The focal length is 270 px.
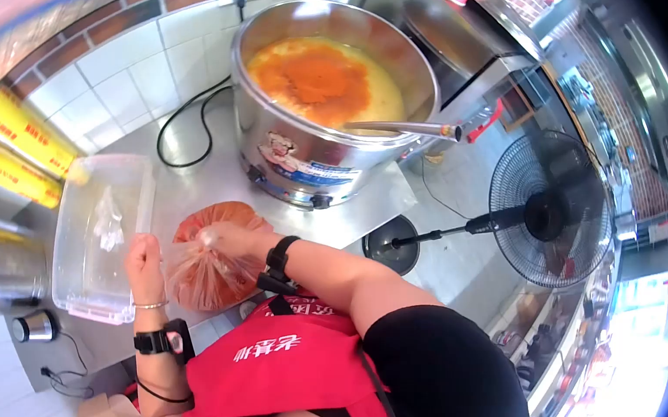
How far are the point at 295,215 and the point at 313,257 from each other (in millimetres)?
708

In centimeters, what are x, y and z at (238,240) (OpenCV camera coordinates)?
(-16.3, 5.5, 43.5)

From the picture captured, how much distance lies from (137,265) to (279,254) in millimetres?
225

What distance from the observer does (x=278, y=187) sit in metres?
0.644

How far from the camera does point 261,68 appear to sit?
21.11 inches

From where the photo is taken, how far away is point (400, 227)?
158.2 cm

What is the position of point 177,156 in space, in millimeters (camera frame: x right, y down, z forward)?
(-431, -155, 647)

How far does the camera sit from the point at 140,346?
0.911 ft

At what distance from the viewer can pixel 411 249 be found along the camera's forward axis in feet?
5.369

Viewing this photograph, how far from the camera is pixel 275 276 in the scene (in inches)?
17.21

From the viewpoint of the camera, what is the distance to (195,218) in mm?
559

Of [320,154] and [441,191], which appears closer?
[320,154]

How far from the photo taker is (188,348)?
31.0 cm

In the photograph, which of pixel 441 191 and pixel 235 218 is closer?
pixel 235 218

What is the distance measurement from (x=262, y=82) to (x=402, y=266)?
142.9 centimetres

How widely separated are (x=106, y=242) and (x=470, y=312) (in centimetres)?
210.9

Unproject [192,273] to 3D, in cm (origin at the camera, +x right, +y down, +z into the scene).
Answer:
(-29.1, 13.4, 48.7)

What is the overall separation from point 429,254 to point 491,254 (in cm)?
62.5

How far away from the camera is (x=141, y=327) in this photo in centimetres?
29.4

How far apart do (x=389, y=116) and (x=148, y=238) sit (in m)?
0.569
